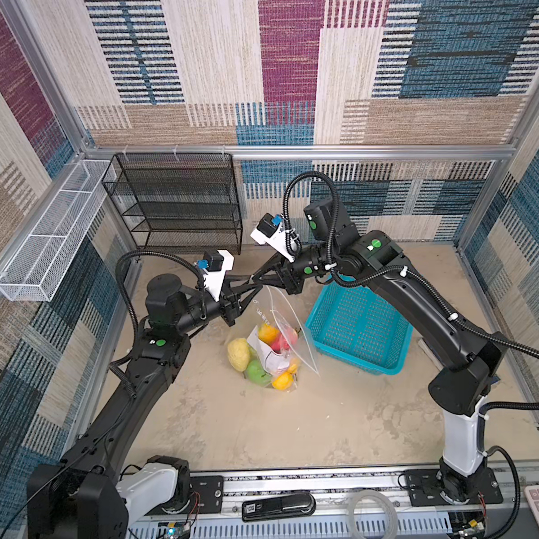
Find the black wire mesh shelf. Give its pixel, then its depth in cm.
(162, 198), 110.6 cm
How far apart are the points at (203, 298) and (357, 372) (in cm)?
50.0
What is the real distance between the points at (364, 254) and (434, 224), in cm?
81.1
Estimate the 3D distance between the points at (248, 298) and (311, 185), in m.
0.539
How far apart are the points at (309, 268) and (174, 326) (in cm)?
25.5
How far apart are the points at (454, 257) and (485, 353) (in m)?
0.750
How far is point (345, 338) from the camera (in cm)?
99.9
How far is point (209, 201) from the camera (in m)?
1.119
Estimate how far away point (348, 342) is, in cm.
100.0
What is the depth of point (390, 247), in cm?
54.1
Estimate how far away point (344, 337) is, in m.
1.004
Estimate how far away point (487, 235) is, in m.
1.118
